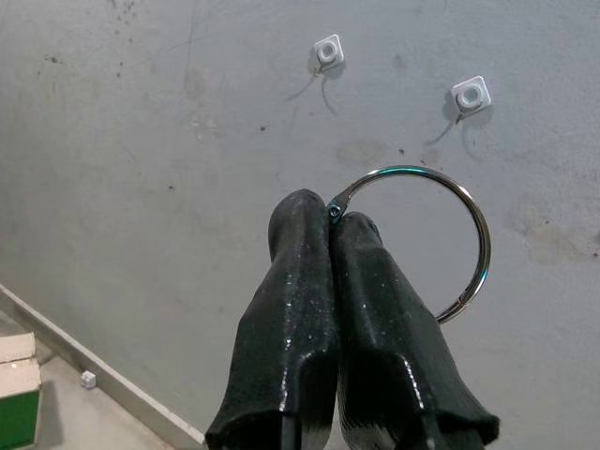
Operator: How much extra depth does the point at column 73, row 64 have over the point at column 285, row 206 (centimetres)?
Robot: about 73.7 cm
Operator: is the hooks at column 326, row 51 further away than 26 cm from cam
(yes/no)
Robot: yes
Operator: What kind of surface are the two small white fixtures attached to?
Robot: They are attached to a plain grey wall with some marks on it.
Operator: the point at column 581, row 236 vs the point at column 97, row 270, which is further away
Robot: the point at column 97, row 270
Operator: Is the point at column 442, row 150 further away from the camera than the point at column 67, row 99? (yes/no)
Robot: no
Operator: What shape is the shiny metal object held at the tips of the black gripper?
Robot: It is a round ring.
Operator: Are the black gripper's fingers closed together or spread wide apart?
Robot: Closed together
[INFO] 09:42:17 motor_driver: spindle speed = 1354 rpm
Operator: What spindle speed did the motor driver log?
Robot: 1354 rpm
